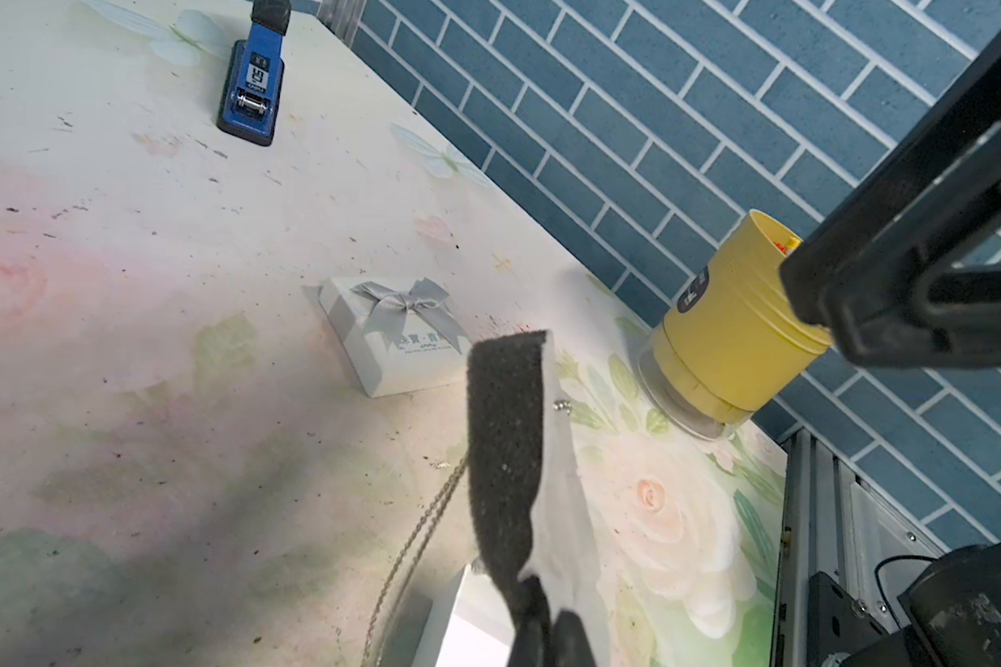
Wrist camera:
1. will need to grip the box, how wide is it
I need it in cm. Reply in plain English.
The width of the box is 6.7 cm.
